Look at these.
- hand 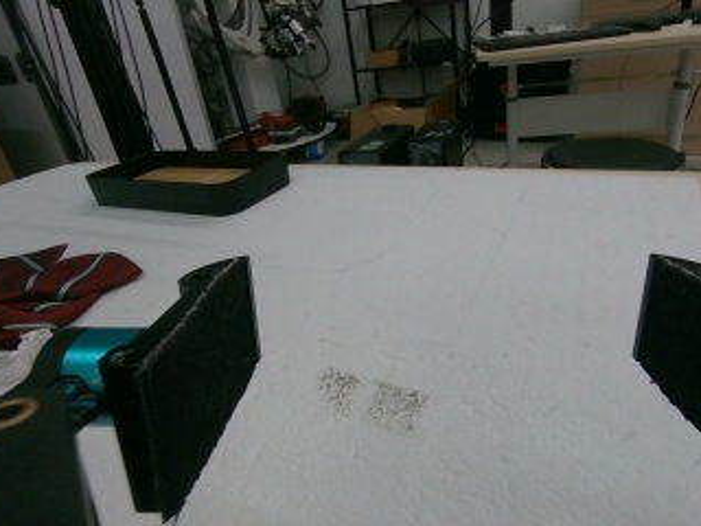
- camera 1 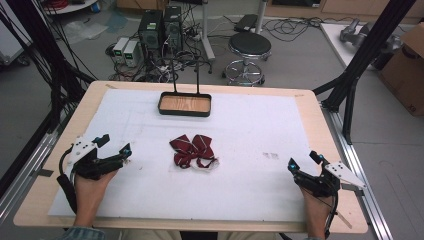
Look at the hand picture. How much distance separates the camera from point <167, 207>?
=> 18.1 in
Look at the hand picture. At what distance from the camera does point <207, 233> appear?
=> 15.6 in
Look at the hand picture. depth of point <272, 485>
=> 6.7 in
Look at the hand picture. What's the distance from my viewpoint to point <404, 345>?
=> 8.9 in
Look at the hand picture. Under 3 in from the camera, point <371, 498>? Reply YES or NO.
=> NO
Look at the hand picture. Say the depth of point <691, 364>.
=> 3.2 in
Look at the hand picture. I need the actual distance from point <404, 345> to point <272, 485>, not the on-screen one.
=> 3.4 in
